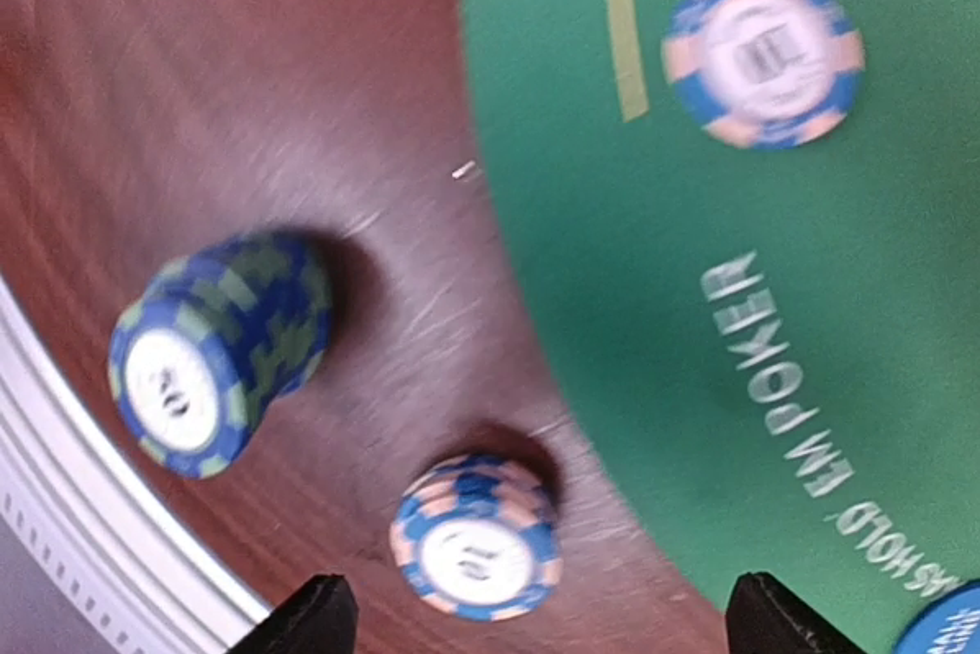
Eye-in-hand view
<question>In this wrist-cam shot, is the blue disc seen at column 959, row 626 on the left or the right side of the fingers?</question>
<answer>right</answer>
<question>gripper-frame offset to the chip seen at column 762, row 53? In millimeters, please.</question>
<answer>right 45 millimeters / up 96 millimeters / forward 48 millimeters</answer>
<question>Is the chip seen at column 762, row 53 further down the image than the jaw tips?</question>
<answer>no</answer>
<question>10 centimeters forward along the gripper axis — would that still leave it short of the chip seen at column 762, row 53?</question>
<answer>no</answer>
